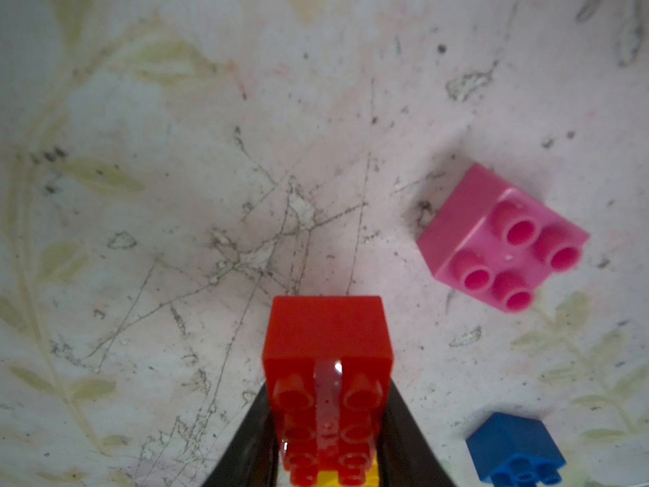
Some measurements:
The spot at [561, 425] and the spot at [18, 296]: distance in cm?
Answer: The segment joining the spot at [561, 425] and the spot at [18, 296] has a length of 27.8 cm.
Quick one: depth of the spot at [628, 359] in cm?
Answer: Seen from the camera, the spot at [628, 359] lies at a depth of 13.0 cm.
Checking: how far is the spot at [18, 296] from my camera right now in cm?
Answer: Seen from the camera, the spot at [18, 296] lies at a depth of 11.4 cm.
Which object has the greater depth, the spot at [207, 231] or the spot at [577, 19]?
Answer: As for the spot at [207, 231] and the spot at [577, 19], the farther away is the spot at [207, 231].
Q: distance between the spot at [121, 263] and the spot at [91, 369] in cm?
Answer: The spot at [121, 263] and the spot at [91, 369] sit about 7.1 cm from each other.
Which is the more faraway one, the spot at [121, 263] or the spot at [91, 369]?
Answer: Comparing how far the spot at [121, 263] and the spot at [91, 369] are from the camera, the farther is the spot at [91, 369].
